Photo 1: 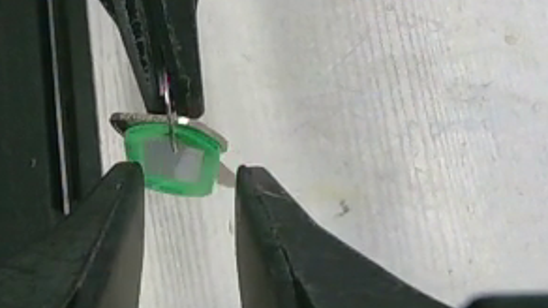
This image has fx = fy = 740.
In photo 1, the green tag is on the left.
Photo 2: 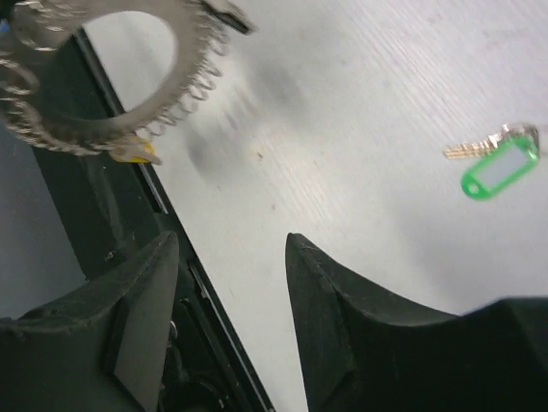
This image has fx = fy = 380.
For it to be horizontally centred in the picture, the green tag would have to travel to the left.
